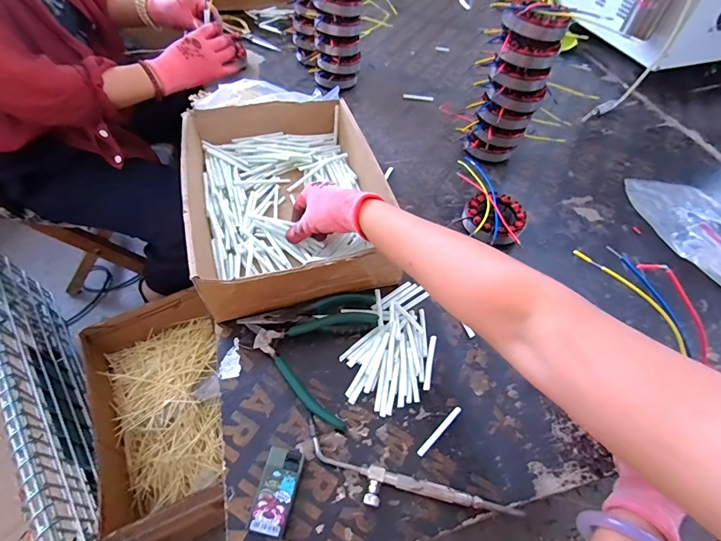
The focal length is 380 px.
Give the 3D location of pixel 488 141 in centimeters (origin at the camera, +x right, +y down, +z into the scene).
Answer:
(21.0, -21.1, 61.9)

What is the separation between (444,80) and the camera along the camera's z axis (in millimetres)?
831

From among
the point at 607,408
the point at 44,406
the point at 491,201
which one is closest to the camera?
the point at 607,408

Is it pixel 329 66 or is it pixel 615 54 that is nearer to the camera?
pixel 329 66

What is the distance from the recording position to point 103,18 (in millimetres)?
751

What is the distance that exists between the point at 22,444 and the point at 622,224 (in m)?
0.938

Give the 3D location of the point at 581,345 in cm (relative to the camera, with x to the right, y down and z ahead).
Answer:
(14.2, 4.8, 24.3)

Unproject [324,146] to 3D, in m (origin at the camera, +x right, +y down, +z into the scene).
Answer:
(-0.059, -0.204, 0.621)

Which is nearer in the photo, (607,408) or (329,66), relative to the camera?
(607,408)

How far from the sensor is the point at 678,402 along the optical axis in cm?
20.2

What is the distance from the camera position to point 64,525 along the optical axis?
0.522 meters

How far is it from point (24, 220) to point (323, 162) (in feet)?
2.202

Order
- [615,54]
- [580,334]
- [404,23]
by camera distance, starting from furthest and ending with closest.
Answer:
1. [404,23]
2. [615,54]
3. [580,334]

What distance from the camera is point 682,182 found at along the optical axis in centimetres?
64.1

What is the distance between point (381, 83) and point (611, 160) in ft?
1.550

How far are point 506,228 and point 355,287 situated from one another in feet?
0.748

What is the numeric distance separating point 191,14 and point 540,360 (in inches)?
34.06

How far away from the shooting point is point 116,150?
68.2 cm

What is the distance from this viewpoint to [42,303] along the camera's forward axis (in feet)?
2.883

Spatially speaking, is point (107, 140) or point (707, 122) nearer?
point (107, 140)

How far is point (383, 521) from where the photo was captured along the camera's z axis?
13.40 inches

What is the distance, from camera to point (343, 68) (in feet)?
2.407

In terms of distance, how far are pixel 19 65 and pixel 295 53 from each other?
1.610ft
